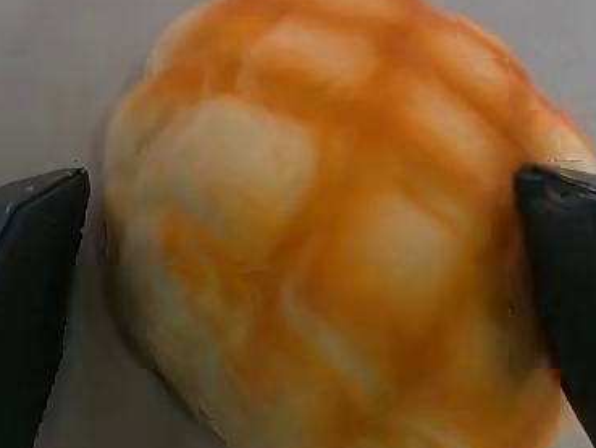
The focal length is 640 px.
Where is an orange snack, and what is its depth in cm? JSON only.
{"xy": [341, 219], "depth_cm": 7.4}
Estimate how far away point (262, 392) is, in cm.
7.3
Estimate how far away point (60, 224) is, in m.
0.086
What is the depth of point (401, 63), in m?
0.089
